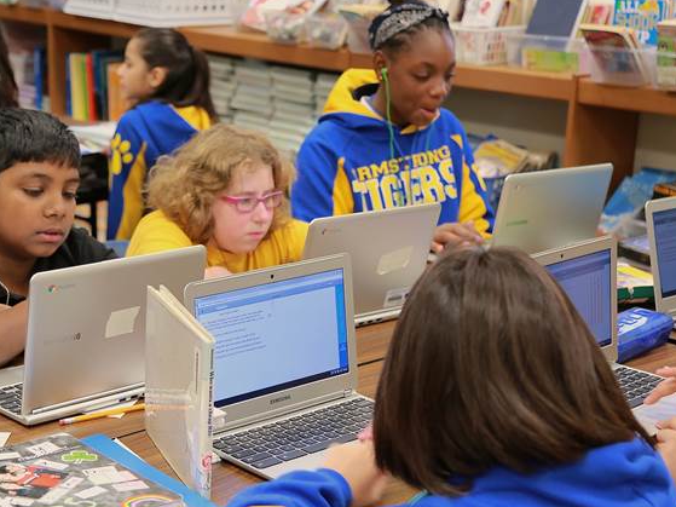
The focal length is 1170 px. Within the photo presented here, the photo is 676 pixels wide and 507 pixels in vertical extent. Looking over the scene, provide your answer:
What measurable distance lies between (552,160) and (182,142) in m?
1.20

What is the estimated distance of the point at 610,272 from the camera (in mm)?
2232

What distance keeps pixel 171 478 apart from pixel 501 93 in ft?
8.92

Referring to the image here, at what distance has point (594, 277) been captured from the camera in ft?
7.20

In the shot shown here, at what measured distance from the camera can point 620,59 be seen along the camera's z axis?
3342mm

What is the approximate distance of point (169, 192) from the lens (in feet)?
7.90

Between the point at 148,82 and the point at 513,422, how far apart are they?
2.84 m

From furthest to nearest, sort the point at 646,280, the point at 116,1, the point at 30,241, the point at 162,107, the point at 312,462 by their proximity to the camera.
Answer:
the point at 116,1
the point at 162,107
the point at 646,280
the point at 30,241
the point at 312,462

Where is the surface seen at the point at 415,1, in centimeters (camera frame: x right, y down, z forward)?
(20, -63, 299)

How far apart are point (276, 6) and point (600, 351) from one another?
3.35 meters

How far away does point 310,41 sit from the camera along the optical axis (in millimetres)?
4168

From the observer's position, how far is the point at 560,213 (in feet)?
8.78

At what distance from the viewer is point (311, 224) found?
2.19m

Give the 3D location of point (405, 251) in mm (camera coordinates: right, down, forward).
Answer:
(139, -5, 2422)

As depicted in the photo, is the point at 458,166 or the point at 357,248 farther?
the point at 458,166

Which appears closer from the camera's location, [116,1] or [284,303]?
[284,303]

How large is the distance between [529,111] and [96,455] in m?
2.69

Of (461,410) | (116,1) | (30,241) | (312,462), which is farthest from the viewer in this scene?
(116,1)

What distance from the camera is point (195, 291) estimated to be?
1698 millimetres

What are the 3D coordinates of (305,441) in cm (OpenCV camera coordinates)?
(-5, 28, 176)

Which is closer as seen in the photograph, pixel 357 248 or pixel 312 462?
pixel 312 462

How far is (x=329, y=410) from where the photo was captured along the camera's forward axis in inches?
74.3

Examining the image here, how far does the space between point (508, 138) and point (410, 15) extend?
1.25m
